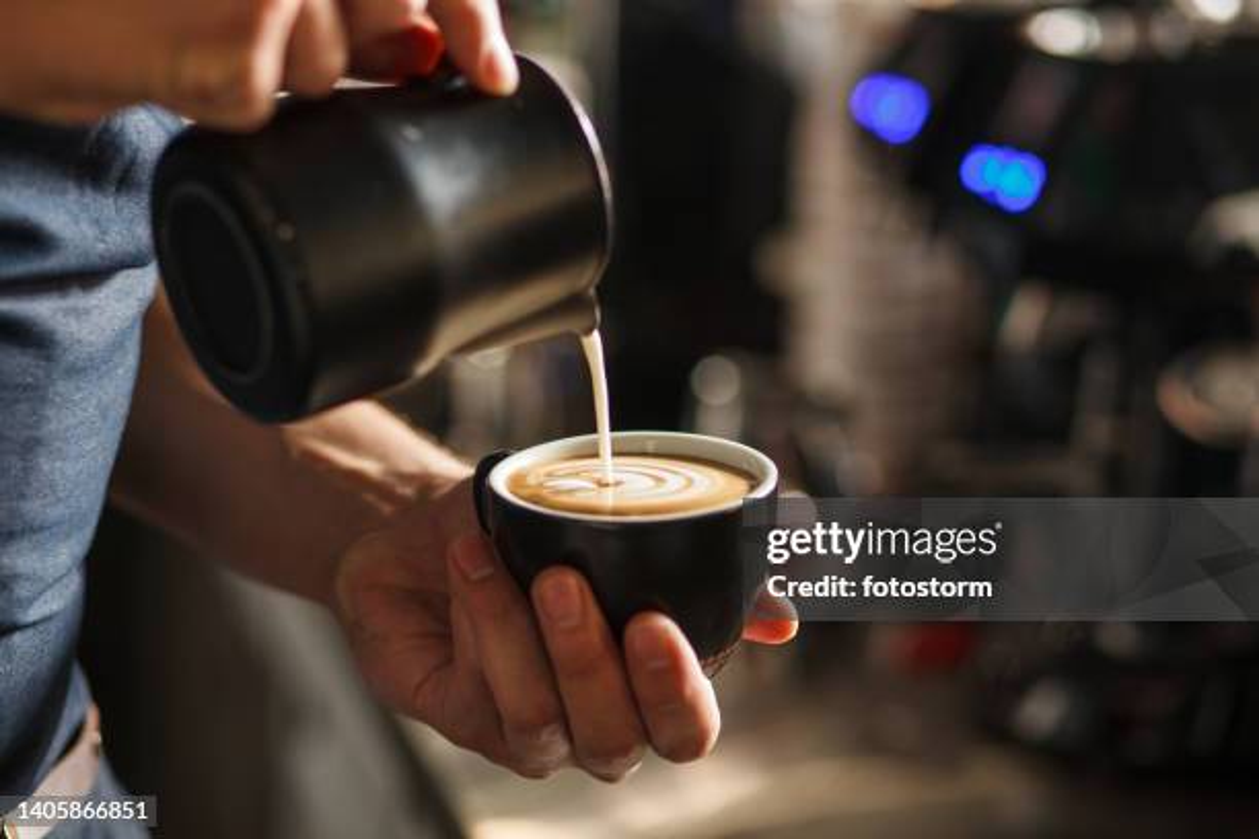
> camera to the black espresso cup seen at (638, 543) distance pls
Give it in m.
0.688 m
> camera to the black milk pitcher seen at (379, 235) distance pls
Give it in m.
0.633 m
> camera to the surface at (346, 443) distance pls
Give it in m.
0.852 m
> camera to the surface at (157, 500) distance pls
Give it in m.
0.872 m
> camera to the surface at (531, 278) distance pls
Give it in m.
0.671 m
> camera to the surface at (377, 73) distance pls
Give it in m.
0.669 m
